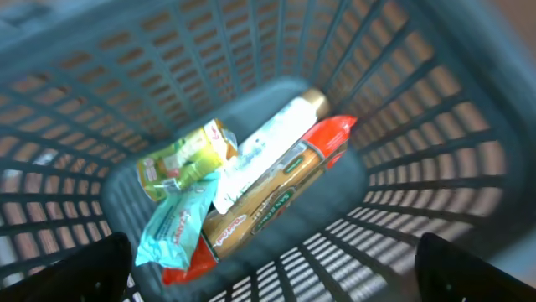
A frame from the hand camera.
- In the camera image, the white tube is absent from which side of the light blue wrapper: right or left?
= left
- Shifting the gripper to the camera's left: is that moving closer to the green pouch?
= yes
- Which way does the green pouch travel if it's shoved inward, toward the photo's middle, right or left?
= right
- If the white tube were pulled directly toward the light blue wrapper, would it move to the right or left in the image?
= left
